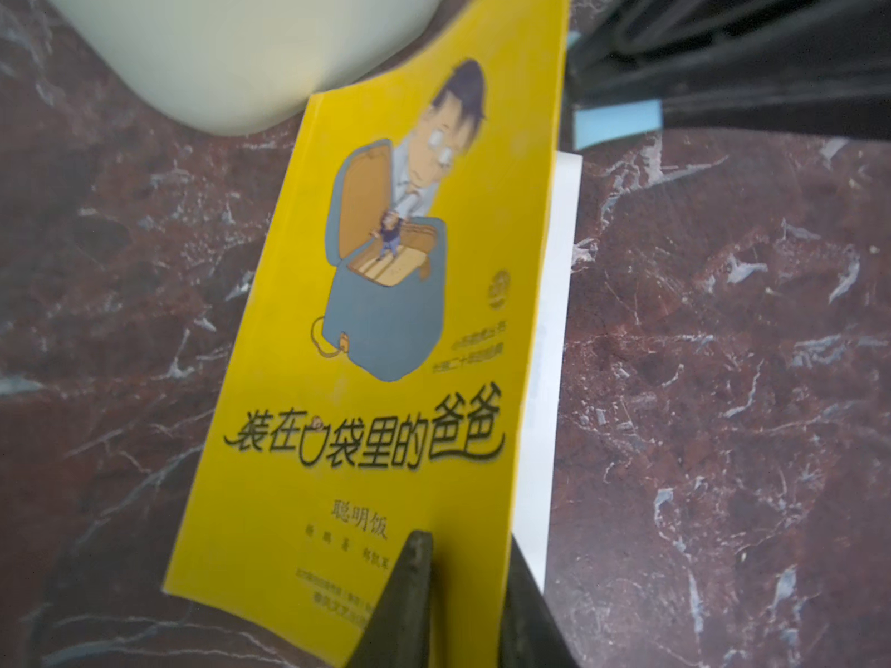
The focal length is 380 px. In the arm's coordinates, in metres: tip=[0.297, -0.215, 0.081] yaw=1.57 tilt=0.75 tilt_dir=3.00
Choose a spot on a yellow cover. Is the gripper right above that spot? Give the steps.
Yellow cover: at (364, 437)
Spot straight below the gripper: (458, 545)
Offset right in the image ≈ -0.027 m
Offset up in the image ≈ 0.026 m
Image right, in the arm's axes = (cos(yaw), sin(yaw)) = (cos(1.57), sin(1.57)) = (0.001, 1.000)
Image up, in the arm's axes = (-sin(yaw), cos(yaw)) = (-1.000, 0.001)
Move = offset right × image right + offset up × image up = -0.027 × (0.001, 1.000) + 0.026 × (-1.000, 0.001) = (-0.026, -0.027) m
Goal = tip + move = (0.297, -0.215) + (-0.026, -0.027) = (0.271, -0.242) m
Length of the move = √((-0.026)² + (-0.027)²) = 0.037 m
Lined up (within 0.02 m)? 0.037 ≥ 0.02, so no
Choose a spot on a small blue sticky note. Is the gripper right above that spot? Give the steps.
Small blue sticky note: at (601, 123)
Spot straight below the gripper: (458, 545)
Offset right in the image ≈ 0.034 m
Offset up in the image ≈ 0.095 m
Image right, in the arm's axes = (cos(yaw), sin(yaw)) = (cos(1.57), sin(1.57)) = (0.001, 1.000)
Image up, in the arm's axes = (-sin(yaw), cos(yaw)) = (-1.000, 0.001)
Move = offset right × image right + offset up × image up = 0.034 × (0.001, 1.000) + 0.095 × (-1.000, 0.001) = (-0.095, 0.034) m
Goal = tip + move = (0.297, -0.215) + (-0.095, 0.034) = (0.202, -0.181) m
Length of the move = √((-0.095)² + 0.034²) = 0.101 m
Lined up (within 0.02 m)? 0.101 ≥ 0.02, so no
